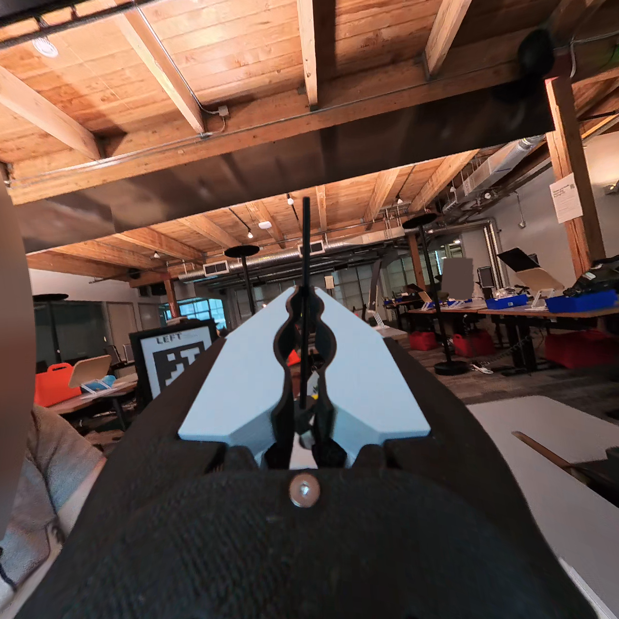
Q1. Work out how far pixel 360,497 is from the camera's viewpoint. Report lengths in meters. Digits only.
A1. 0.049

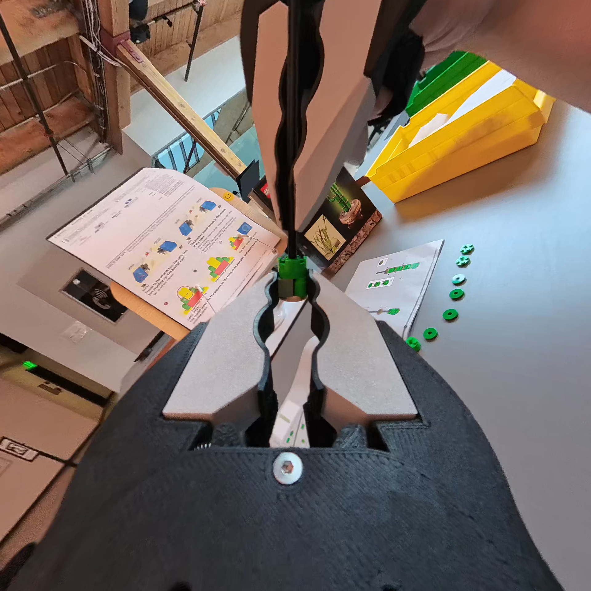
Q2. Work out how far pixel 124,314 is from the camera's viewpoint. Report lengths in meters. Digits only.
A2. 3.777

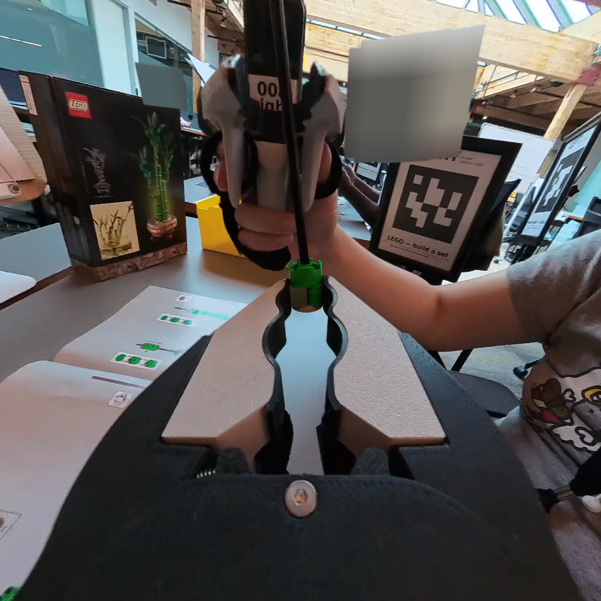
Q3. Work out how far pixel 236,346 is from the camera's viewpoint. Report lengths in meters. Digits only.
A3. 0.091

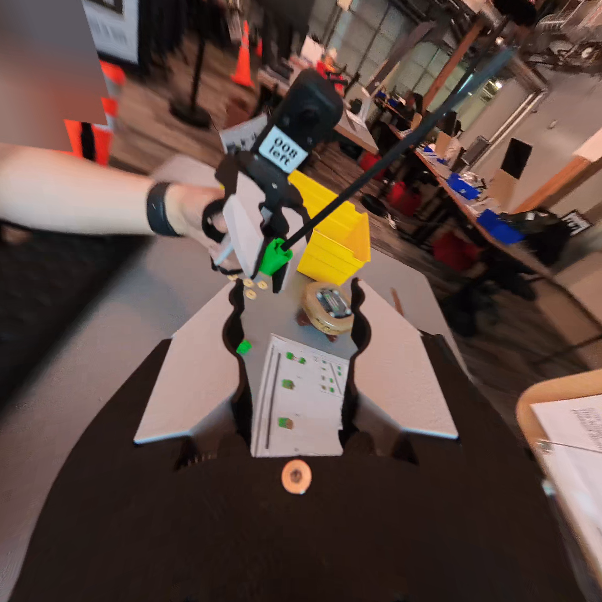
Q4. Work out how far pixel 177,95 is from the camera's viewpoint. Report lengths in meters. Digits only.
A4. 2.658

